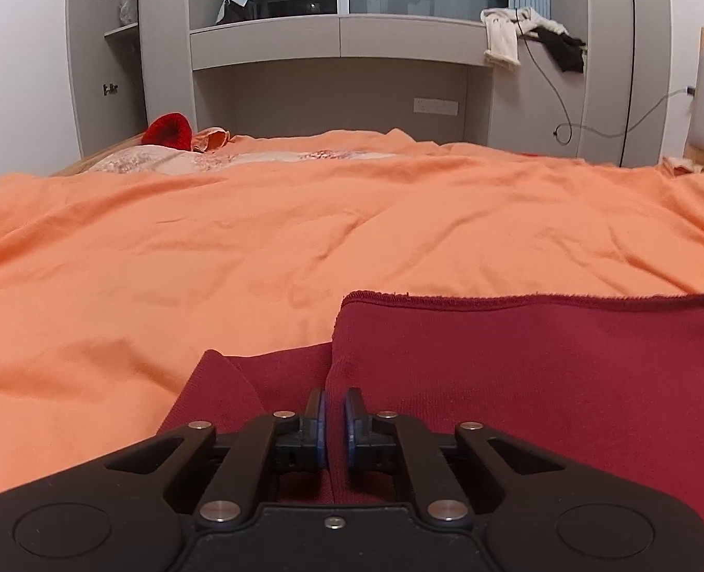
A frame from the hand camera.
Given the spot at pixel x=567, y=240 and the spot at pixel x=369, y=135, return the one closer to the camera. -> The spot at pixel x=567, y=240.
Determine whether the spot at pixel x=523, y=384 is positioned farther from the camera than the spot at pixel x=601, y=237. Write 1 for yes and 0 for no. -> 0
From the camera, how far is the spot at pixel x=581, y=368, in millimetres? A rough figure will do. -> Around 177mm.
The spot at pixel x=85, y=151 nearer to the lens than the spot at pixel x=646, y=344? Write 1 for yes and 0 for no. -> 0
